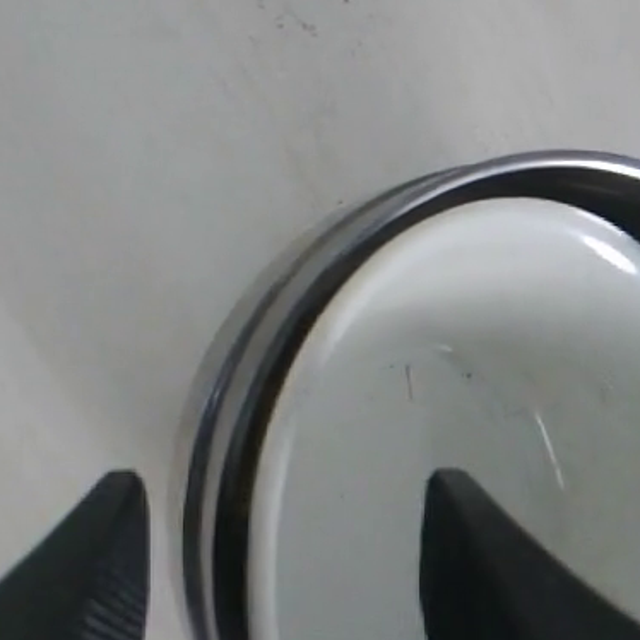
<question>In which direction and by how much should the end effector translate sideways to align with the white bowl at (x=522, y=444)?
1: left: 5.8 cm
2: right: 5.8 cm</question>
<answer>2</answer>
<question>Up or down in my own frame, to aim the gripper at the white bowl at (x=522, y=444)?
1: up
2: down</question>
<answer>2</answer>
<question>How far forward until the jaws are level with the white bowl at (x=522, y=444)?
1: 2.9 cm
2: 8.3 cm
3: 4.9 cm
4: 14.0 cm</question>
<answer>2</answer>
